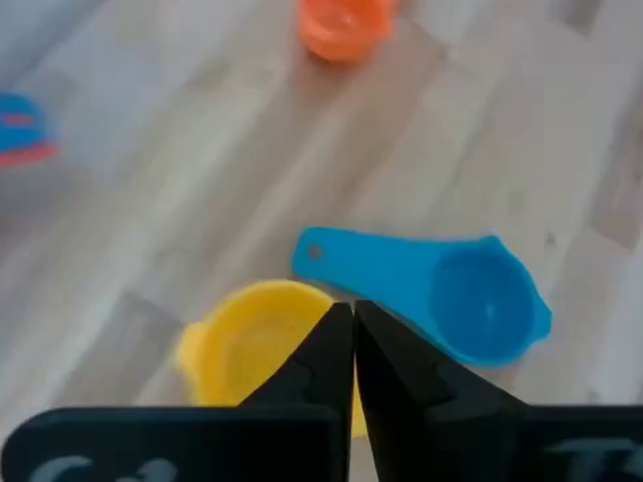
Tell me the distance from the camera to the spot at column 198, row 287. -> Approximately 23.9cm.
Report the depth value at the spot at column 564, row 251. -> It's about 28.7cm away.
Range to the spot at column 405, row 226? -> About 27.2cm.
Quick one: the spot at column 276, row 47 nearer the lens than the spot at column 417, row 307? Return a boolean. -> False
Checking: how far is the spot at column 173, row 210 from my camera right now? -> 24.9cm, roughly.
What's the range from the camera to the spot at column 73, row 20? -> 27.2cm from the camera.
